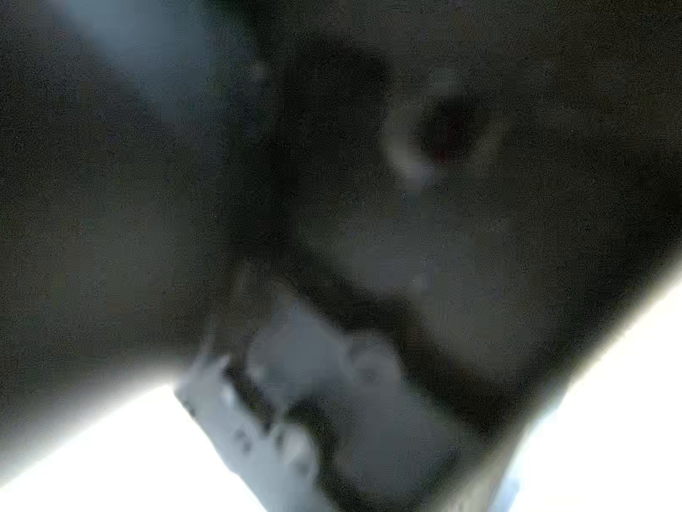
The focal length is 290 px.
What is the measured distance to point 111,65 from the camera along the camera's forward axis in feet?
0.067

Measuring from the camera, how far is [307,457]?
0.091ft

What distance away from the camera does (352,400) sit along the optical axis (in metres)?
0.023

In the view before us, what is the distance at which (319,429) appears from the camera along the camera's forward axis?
0.026 meters

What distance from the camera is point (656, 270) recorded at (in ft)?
0.057
